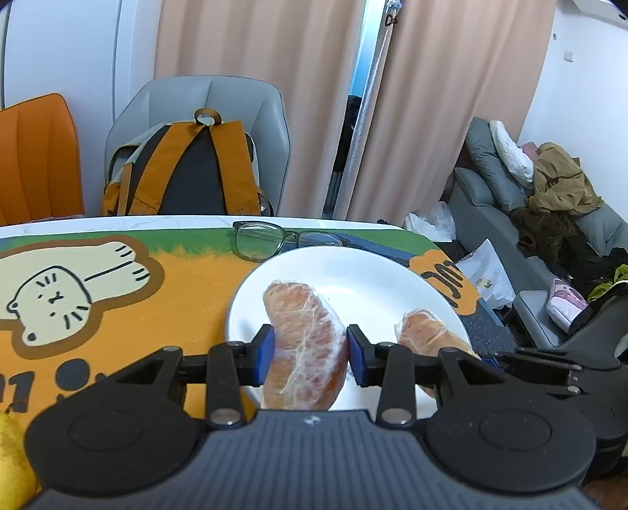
Can you tell how far pixel (547,372) is from the camera in m?
0.13 m
Find the depth of pixel (369,84). (in m)
1.25 m
How far would I have to move to get from pixel (171,358) to pixel (491,122) in a straight line in m?
2.29 m
